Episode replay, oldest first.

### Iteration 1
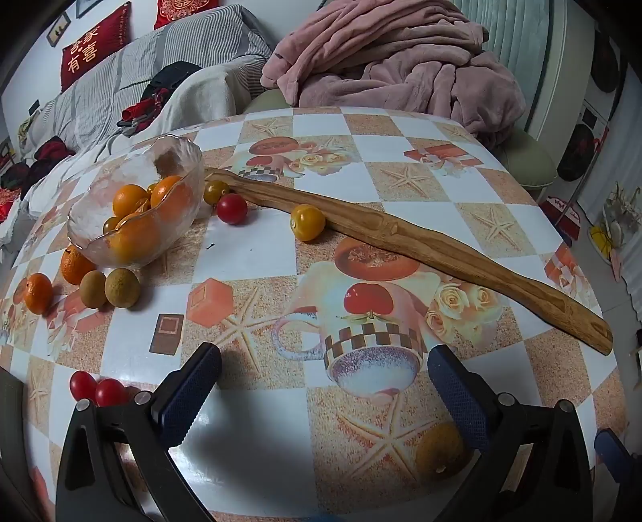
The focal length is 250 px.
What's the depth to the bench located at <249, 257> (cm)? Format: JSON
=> {"estimate_cm": 15.0}
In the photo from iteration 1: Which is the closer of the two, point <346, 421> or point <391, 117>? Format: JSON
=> {"estimate": "point <346, 421>"}

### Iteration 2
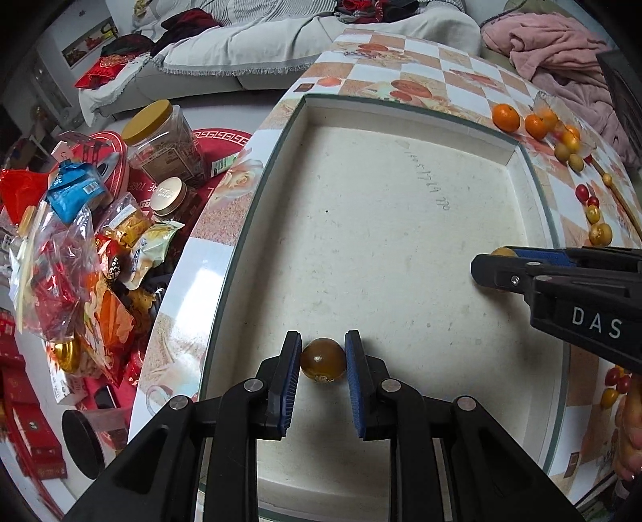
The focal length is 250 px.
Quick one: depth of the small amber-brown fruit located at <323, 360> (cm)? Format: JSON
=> {"estimate_cm": 11.4}

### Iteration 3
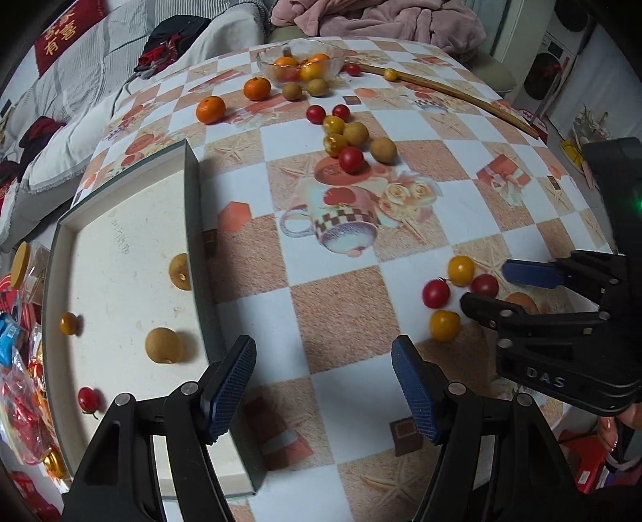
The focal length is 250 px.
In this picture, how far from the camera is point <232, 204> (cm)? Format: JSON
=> {"estimate_cm": 20.0}
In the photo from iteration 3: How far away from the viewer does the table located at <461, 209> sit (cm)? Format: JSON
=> {"estimate_cm": 19.7}
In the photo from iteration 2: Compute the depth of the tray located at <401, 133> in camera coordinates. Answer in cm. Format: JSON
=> {"estimate_cm": 19.4}
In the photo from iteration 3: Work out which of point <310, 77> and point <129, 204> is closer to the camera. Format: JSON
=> {"estimate": "point <129, 204>"}
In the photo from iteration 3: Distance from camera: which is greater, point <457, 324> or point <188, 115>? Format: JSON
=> {"estimate": "point <188, 115>"}
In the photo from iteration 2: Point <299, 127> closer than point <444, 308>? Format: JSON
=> {"estimate": false}
